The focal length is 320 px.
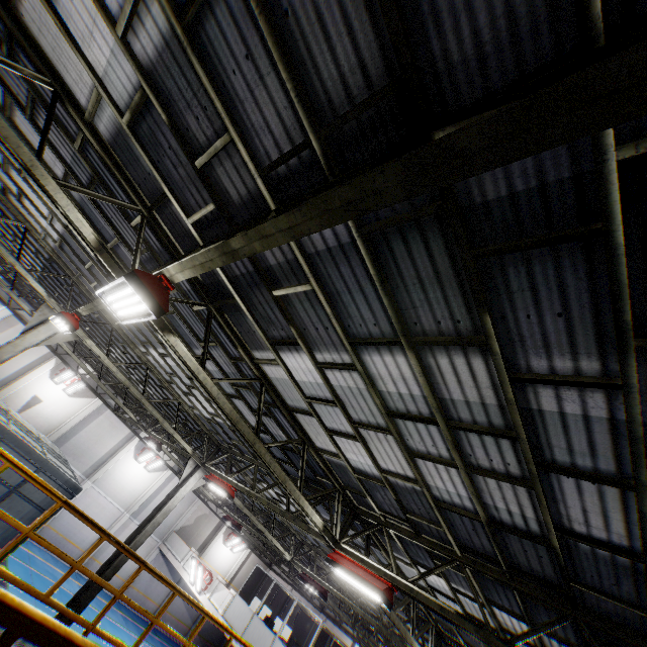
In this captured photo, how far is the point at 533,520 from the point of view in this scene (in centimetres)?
466

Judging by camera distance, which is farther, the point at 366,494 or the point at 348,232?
the point at 366,494

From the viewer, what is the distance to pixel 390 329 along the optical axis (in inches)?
156

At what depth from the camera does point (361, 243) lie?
11.0 feet

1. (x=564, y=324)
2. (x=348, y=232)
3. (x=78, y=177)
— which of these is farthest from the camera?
(x=78, y=177)

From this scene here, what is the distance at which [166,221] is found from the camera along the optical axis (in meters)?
5.43

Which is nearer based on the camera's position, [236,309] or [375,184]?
[375,184]

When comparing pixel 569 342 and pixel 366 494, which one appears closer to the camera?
pixel 569 342

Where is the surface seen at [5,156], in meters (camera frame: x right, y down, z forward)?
(-7.54, -3.97, 7.67)

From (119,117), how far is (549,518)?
7849 millimetres

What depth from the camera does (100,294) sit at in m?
4.76

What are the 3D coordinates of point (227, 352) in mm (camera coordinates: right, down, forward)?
(-2165, 653, 7332)

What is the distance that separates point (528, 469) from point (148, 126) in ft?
21.3

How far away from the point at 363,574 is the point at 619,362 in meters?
7.07

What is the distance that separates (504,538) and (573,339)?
14.6 ft

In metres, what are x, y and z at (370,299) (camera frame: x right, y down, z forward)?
(0.56, -0.28, 3.85)

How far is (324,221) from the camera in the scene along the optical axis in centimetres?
202

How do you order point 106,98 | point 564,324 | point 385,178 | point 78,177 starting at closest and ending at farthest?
point 385,178, point 564,324, point 106,98, point 78,177

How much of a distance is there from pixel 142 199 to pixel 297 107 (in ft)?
12.2

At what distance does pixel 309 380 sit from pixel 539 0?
5247 millimetres

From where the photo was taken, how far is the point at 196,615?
27859mm

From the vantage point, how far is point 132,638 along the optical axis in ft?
67.5

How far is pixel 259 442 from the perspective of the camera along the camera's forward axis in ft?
21.9
